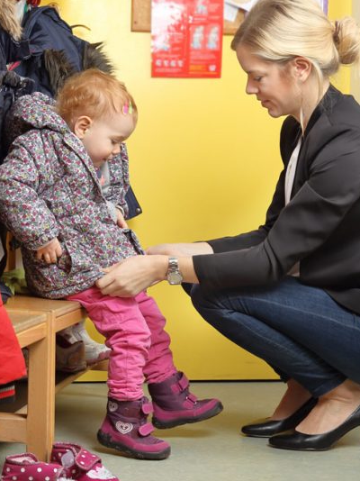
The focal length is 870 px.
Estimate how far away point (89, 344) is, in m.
2.713
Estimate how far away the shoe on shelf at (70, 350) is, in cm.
256.8
